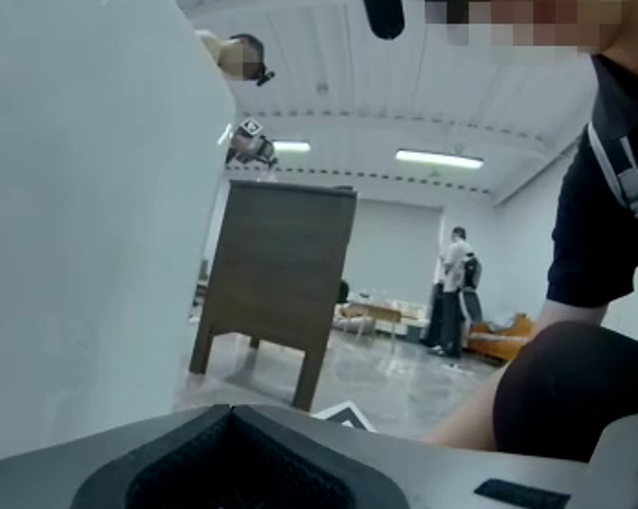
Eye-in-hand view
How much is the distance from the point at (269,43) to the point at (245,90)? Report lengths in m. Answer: 0.9
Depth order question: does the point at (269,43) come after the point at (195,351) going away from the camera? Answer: yes
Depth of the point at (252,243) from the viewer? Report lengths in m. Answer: 1.0
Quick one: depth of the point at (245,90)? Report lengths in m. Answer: 3.3
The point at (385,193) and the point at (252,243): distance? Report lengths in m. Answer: 4.7
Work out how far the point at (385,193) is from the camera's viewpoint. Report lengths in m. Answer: 5.3
